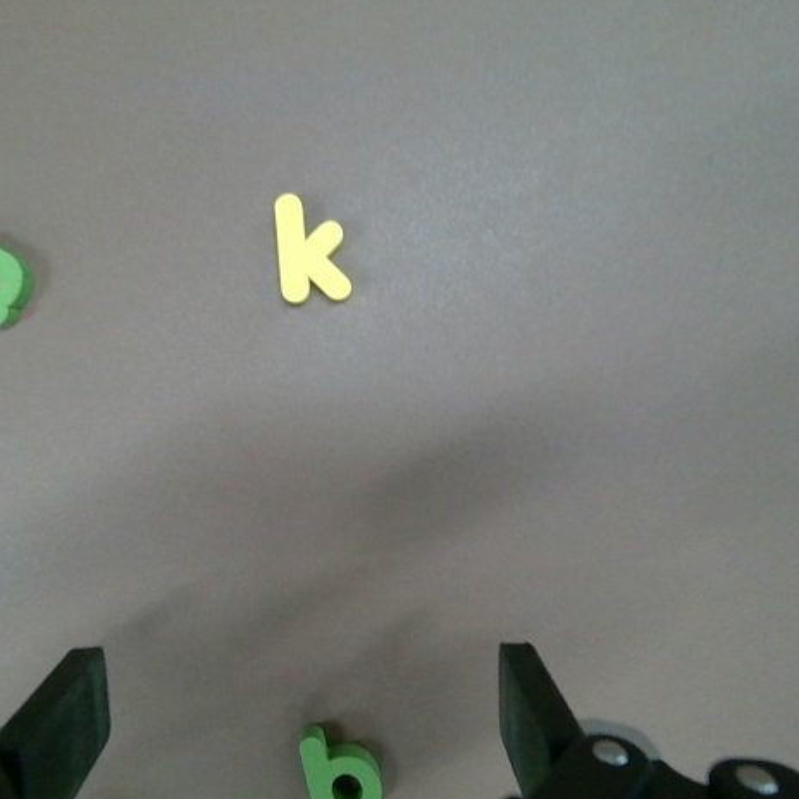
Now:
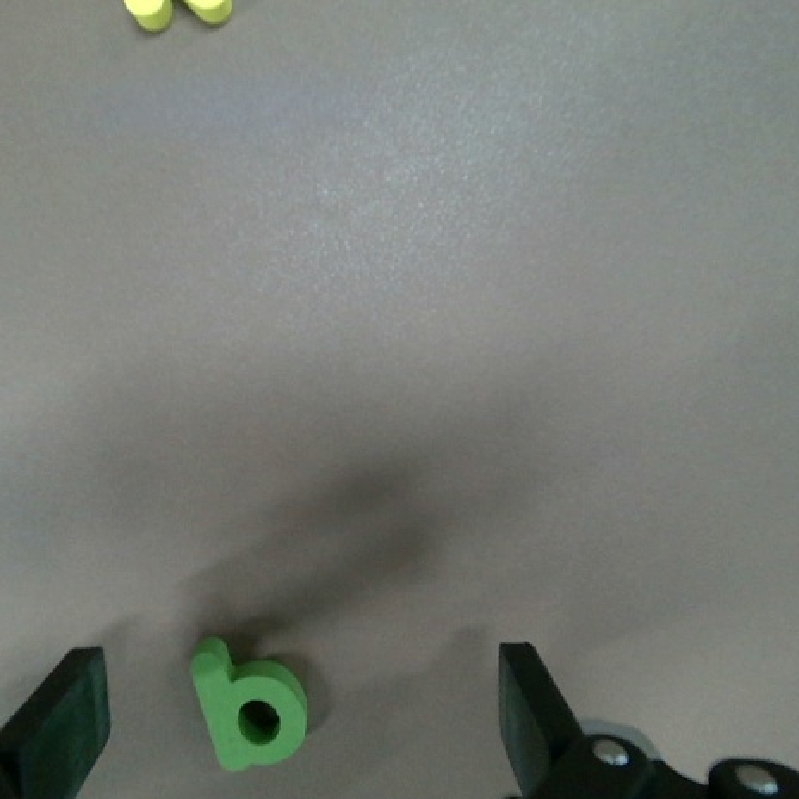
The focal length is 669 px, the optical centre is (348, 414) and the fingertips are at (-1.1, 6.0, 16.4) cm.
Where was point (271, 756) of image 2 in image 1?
out of view
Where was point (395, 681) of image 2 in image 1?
[444, 735]
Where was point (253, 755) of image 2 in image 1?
out of view
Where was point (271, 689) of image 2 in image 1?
[355, 766]
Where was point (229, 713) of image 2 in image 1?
[326, 784]
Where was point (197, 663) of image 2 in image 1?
[304, 746]
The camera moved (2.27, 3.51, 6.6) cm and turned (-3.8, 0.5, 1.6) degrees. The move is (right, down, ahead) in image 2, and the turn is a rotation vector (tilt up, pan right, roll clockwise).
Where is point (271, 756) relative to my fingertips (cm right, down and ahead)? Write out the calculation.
Match in image 1: out of view, so can't triangulate
Depth by eye ≈ 16.3 cm
Right of the camera = (x − centre x) × depth / focal length = (271 − 348) × 16.3 / 669 = -1.9 cm
Down from the camera = (y − centre y) × depth / focal length = (756 − 414) × 16.3 / 669 = 8.3 cm
Offset = (right, down, depth) − fingertips = (-1.9, 8.3, 16.3) − (-1.1, 6.0, 16.4) = (-0.8, 2.3, -0.1) cm
Between the fingers? no
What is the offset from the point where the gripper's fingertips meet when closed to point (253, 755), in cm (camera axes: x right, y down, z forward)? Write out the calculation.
Match in image 1: out of view, so can't triangulate
Depth by eye ≈ 16.3 cm
Right of the camera = (x − centre x) × depth / focal length = (253 − 348) × 16.3 / 669 = -2.3 cm
Down from the camera = (y − centre y) × depth / focal length = (755 − 414) × 16.3 / 669 = 8.3 cm
Offset = (right, down, depth) − fingertips = (-2.3, 8.3, 16.3) − (-1.1, 6.0, 16.4) = (-1.2, 2.3, -0.1) cm
Between the fingers? no
